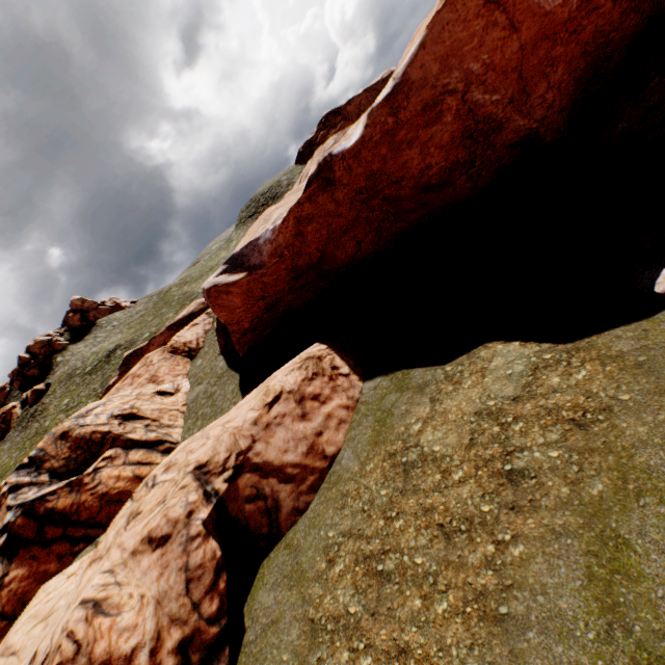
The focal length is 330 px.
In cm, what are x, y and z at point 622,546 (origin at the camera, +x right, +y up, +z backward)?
(559, -411, -639)

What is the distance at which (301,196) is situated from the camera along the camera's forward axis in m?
17.0

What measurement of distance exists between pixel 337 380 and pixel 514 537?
27.3 feet

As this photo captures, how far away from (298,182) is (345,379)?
22.4 metres

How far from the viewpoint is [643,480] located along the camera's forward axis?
6824 millimetres

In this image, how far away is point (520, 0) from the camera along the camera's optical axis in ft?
43.2

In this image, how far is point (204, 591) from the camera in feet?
32.5

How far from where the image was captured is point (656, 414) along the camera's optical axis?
24.3 ft

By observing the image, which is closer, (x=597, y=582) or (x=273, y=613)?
(x=597, y=582)

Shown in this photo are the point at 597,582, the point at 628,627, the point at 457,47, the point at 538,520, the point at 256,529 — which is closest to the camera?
the point at 628,627

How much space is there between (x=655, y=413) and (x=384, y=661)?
26.8ft

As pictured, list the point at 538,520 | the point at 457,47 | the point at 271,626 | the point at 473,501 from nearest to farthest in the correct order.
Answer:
the point at 538,520
the point at 473,501
the point at 271,626
the point at 457,47

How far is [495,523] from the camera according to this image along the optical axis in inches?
313

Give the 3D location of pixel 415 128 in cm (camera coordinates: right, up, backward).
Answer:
(364, 900, -1466)

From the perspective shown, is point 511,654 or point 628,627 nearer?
point 628,627

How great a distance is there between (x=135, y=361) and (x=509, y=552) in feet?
130

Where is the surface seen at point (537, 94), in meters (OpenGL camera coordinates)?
(9.24, 10.74, -14.98)

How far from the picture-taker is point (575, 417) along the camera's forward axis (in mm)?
8367

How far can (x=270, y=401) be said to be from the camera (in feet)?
46.0

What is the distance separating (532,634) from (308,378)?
1023 cm

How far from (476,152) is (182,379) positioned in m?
27.2

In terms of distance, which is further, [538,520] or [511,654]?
[538,520]

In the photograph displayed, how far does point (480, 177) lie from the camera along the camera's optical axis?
17.1 meters
